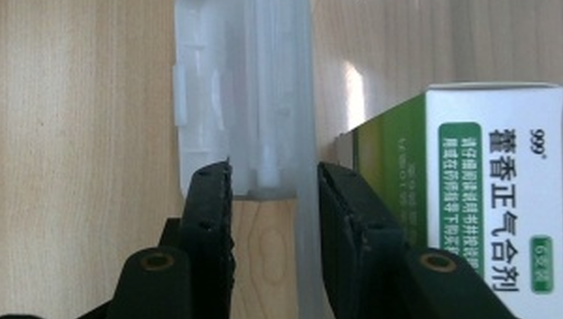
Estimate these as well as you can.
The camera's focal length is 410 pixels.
> What's the additional depth of the spot at column 83, row 25 compared with the spot at column 421, row 197?
Around 89 mm
> What's the additional depth of the spot at column 113, row 212 compared with the spot at column 213, row 182?
Around 86 mm
> Range to the spot at column 411, row 55?
Around 189 mm
> The spot at column 175, row 209 vs the spot at column 259, row 72, which is nearer the lens?
The spot at column 259, row 72
